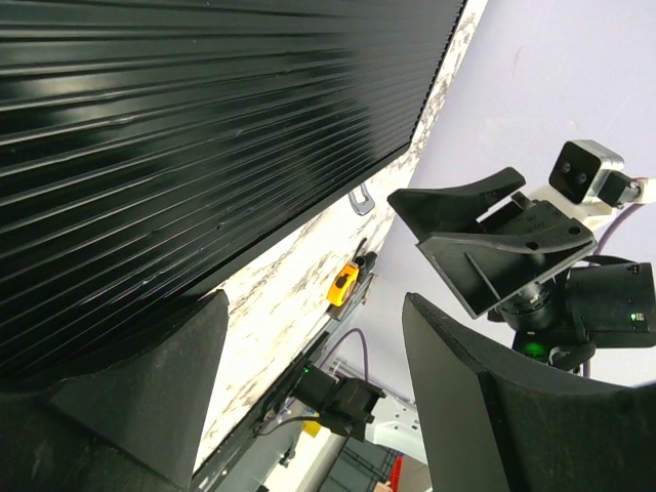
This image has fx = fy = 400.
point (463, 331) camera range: 4 in
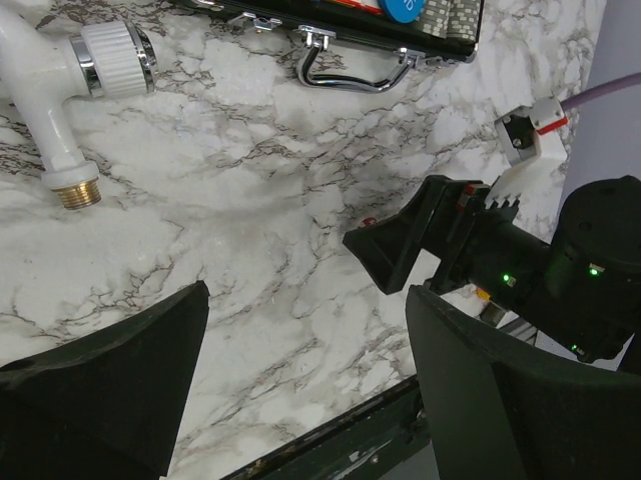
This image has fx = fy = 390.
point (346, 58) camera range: 13 in
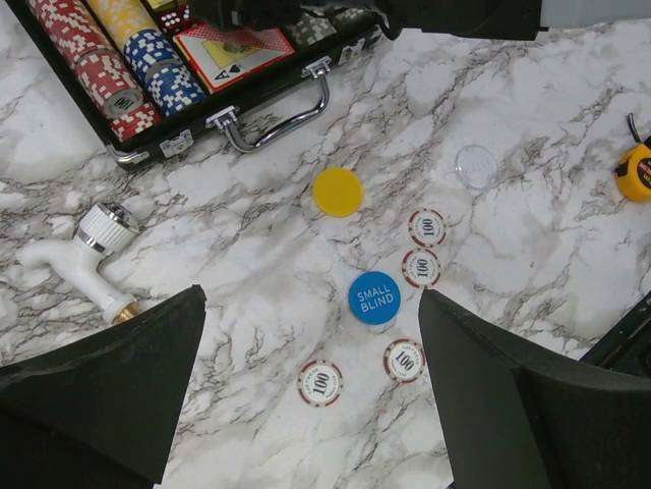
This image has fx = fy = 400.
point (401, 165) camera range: 16 in
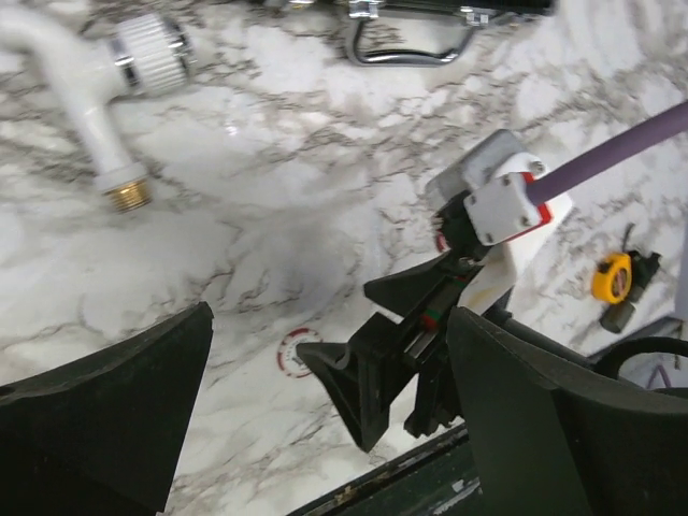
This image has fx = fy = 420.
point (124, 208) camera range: 9 in
